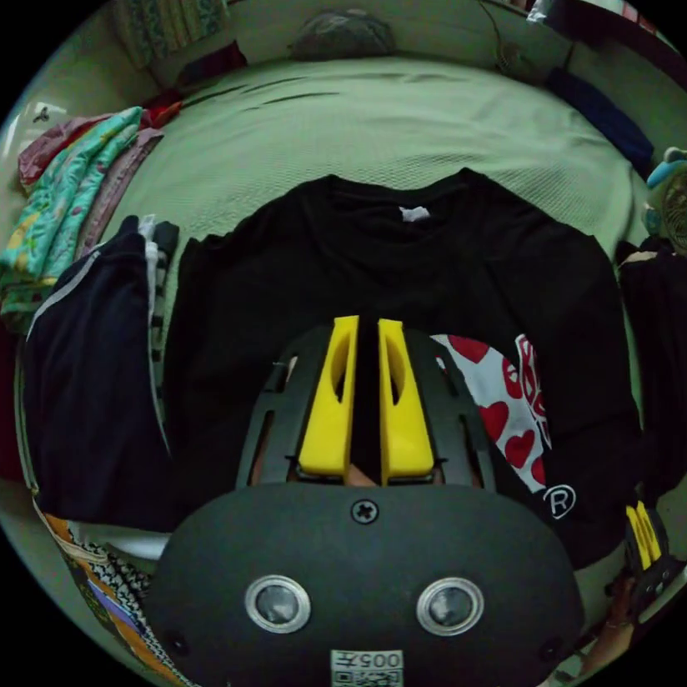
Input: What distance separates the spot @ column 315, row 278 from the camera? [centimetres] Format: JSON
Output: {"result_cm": 20.3}
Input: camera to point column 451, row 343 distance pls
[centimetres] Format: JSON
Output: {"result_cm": 18.2}
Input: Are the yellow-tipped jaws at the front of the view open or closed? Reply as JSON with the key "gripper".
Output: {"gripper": "open"}
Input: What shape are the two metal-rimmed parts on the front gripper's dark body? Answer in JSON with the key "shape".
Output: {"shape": "round"}
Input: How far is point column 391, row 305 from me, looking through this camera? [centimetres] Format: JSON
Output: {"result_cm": 19.4}
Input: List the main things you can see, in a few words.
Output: Clothes, green bedding, two grippers, a fan
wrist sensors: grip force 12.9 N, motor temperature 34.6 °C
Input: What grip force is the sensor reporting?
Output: The grip force reads 12.9 N.
